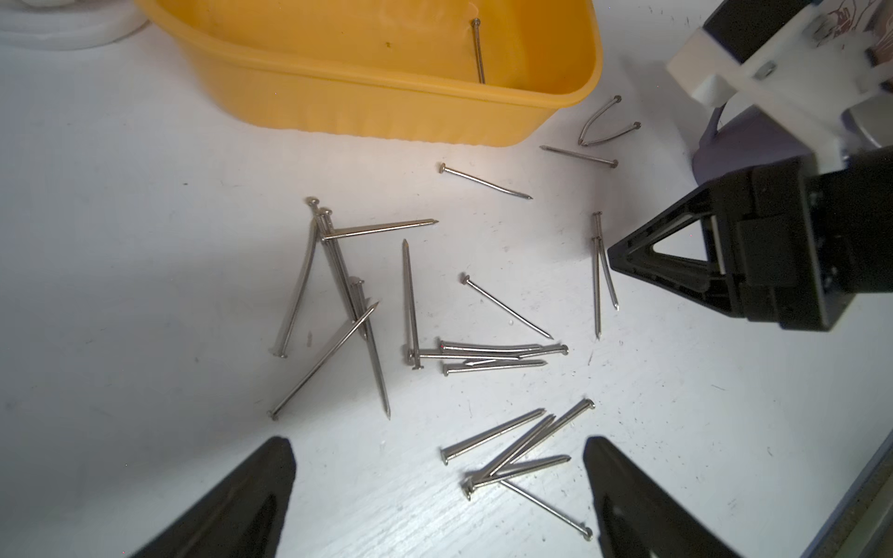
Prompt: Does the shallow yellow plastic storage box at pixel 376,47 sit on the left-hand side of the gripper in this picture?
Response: Yes

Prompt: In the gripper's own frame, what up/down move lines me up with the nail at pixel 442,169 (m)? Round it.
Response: Up: 0.05 m

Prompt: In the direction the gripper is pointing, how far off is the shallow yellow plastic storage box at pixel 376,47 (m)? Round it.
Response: 0.20 m

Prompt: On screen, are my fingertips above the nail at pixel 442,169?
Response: No

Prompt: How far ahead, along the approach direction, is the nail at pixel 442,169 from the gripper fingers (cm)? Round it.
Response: 16 cm

